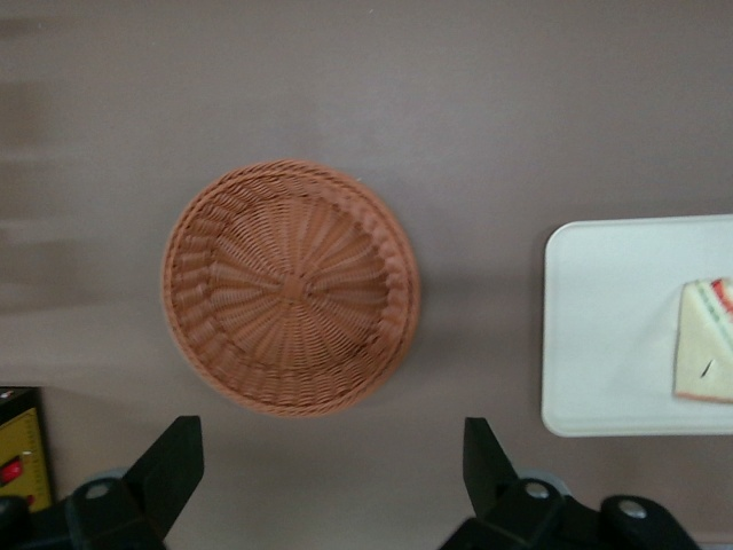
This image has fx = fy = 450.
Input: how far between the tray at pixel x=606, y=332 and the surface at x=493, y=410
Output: approx. 16.8 centimetres
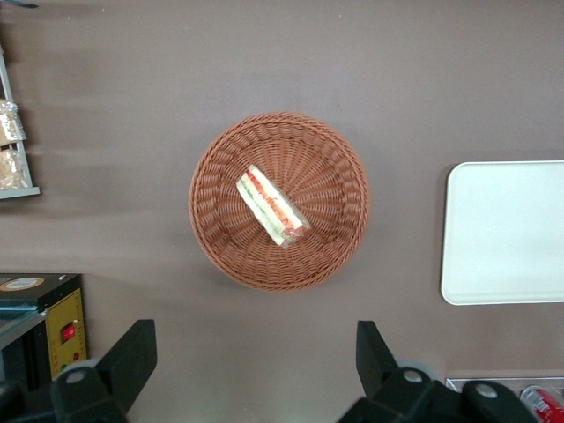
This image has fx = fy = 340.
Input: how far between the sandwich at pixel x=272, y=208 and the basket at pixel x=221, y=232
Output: approx. 13.7 centimetres
